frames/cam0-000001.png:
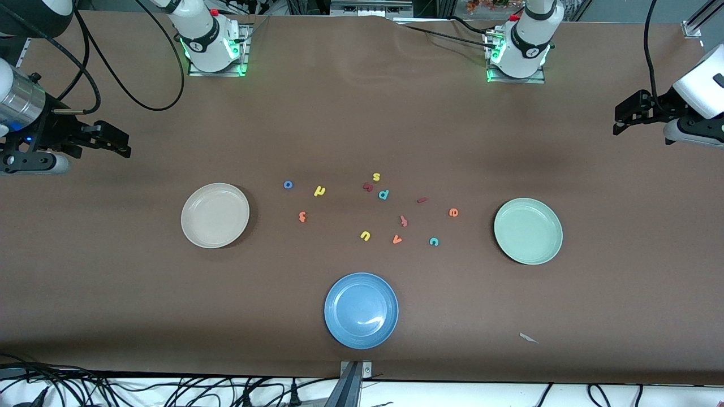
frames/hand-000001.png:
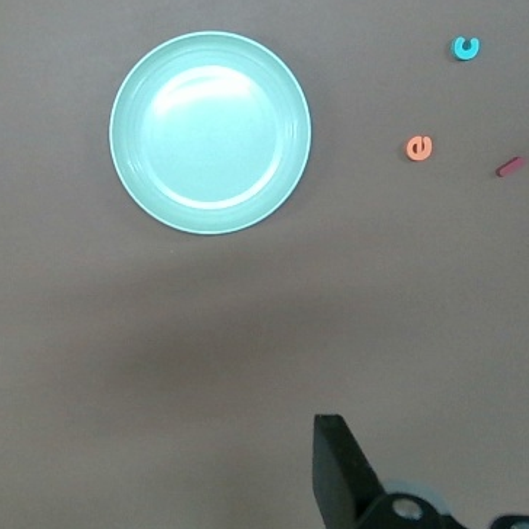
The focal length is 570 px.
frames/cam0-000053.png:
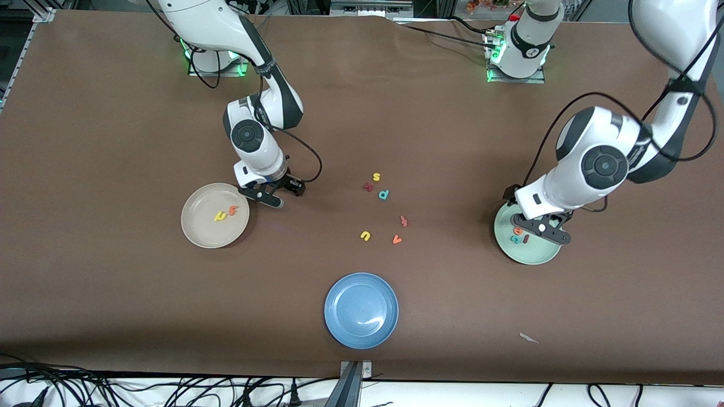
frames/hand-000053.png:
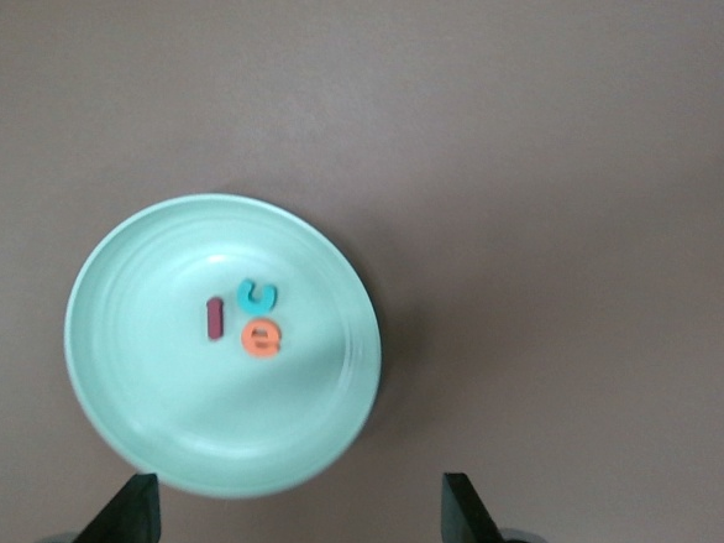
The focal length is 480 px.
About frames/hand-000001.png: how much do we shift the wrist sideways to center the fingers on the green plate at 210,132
right 3.5 cm
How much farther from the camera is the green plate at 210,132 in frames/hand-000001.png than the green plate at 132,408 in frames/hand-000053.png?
25.1 cm
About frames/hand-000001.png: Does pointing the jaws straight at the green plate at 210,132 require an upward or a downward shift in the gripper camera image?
up
